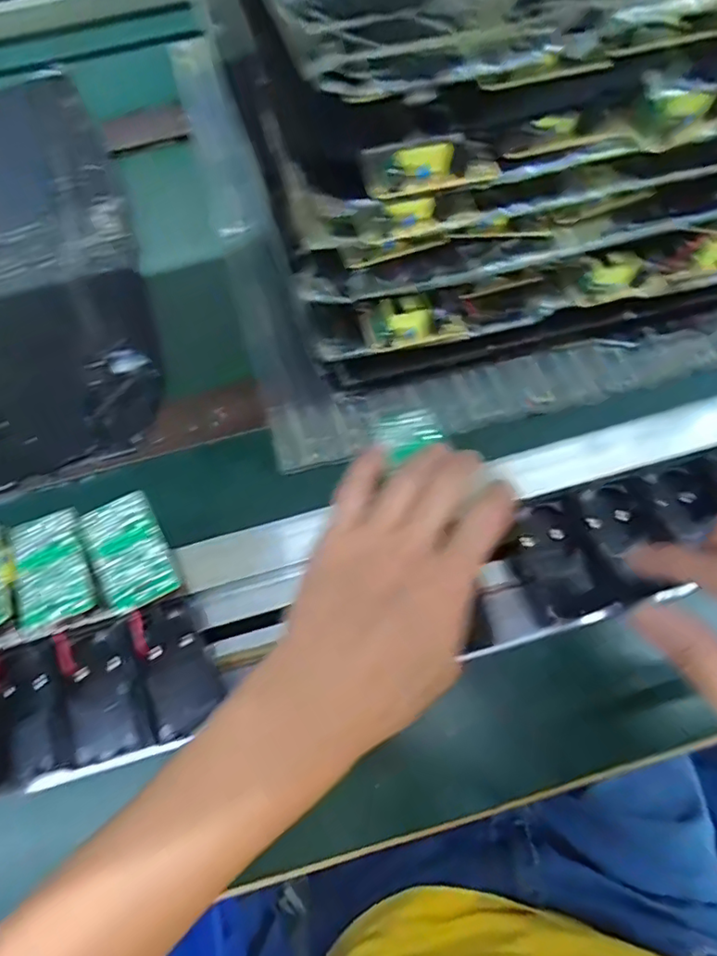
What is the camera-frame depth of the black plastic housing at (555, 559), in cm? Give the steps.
Edges: (522, 508), (585, 616)
Real span across the line of sight ≈ 7.5 cm
Span in the image = √((585 − 522)² + (616 − 508)²) = 125 px
Focal length ≈ 580 px
Distance = focal length × real span ÷ span in the image = 580 × 7.5 ÷ 125 = 34.8 cm
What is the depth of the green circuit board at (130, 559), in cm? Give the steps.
Edges: (103, 505), (148, 604)
Real span across the line of sight ≈ 6.2 cm
Span in the image = √((148 − 103)² + (604 − 505)²) = 109 px
Distance = focal length × real span ÷ span in the image = 580 × 6.2 ÷ 109 = 33.0 cm
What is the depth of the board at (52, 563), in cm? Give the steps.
Edges: (35, 519), (61, 622)
Real span across the line of sight ≈ 6.1 cm
Span in the image = √((61 − 35)² + (622 − 519)²) = 106 px
Distance = focal length × real span ÷ span in the image = 580 × 6.1 ÷ 106 = 33.4 cm
